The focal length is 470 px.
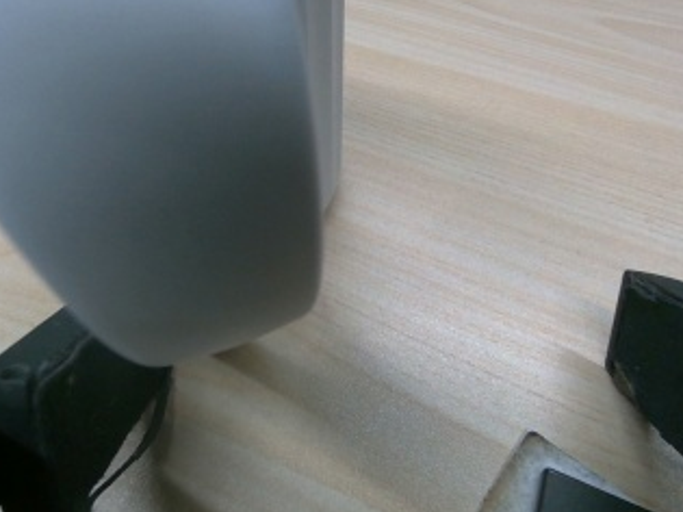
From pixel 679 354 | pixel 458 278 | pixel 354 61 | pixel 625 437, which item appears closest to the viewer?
pixel 679 354

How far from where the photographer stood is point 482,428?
3.63 inches

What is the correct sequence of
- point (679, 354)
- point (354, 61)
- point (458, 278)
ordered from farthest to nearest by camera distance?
point (354, 61) > point (458, 278) > point (679, 354)

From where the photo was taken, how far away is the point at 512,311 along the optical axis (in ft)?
0.355

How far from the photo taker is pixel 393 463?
0.290 feet

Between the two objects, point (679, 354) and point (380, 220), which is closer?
point (679, 354)

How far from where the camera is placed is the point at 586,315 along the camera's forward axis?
4.22 inches

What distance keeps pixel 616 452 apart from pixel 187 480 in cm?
8.1

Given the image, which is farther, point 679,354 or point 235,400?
point 235,400

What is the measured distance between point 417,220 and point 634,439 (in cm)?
6.8

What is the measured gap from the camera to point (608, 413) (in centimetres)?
9.4

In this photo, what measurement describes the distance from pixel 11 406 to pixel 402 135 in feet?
0.399

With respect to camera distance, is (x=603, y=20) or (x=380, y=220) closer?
(x=380, y=220)

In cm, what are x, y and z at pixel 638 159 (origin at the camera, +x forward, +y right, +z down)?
(13.8, 8.8, -2.9)

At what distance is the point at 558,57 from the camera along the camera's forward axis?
173mm

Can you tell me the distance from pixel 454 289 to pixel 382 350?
24mm

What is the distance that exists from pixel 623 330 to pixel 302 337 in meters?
0.063

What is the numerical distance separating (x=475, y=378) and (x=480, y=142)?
0.077 metres

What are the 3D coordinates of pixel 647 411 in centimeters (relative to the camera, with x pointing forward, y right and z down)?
(8.0, 5.2, 2.7)

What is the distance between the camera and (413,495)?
3.35 inches

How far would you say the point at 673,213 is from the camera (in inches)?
4.93

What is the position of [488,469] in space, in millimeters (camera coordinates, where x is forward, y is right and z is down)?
(88, 28, 40)

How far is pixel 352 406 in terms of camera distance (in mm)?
95
